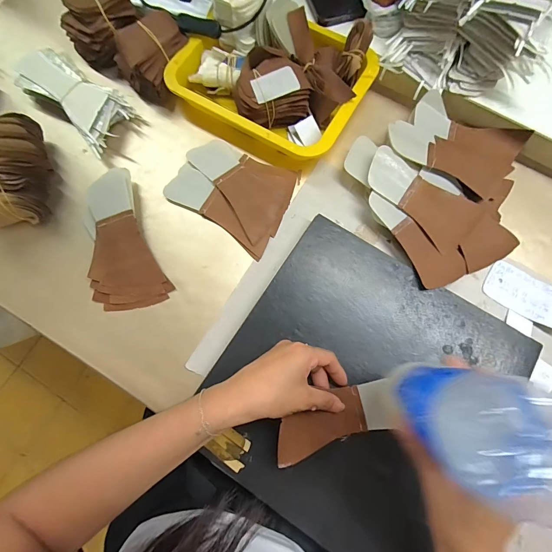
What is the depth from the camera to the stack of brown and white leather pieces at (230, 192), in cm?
44.0
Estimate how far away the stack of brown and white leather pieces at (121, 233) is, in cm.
42.2
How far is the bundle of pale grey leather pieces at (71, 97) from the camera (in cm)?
46.7
